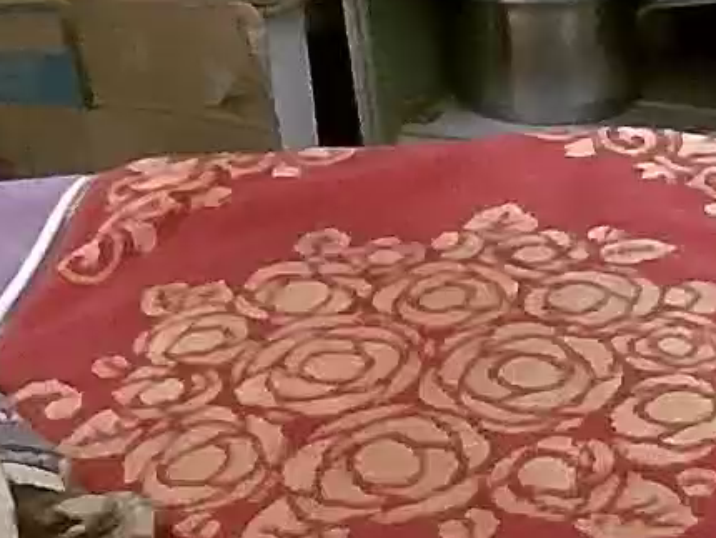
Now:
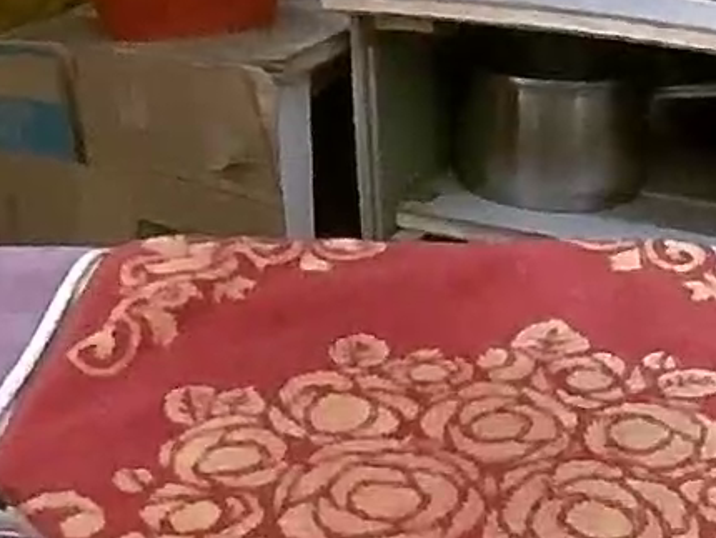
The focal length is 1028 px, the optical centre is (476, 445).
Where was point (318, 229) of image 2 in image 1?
[320, 154]
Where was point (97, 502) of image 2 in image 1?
[77, 387]
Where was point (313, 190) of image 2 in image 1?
[315, 118]
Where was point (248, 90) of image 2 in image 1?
[239, 25]
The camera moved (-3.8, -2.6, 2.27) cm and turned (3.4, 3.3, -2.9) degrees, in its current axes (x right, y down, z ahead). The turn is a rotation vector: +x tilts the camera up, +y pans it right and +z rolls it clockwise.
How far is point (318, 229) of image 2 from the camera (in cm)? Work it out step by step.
Match in image 1: (320, 154)
Lens distortion: too large to triangulate
Estimated depth: about 79.0 cm
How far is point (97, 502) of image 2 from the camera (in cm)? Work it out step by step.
Match in image 1: (77, 387)
Lens distortion: too large to triangulate
Estimated depth: about 31.1 cm
